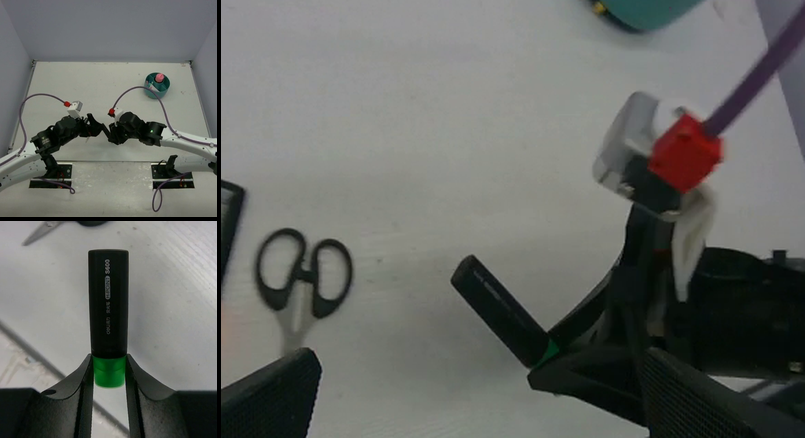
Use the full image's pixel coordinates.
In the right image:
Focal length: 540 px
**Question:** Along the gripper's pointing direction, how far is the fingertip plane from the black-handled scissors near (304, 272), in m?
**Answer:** 0.152

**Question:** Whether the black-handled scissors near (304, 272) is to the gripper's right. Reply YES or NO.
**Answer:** NO

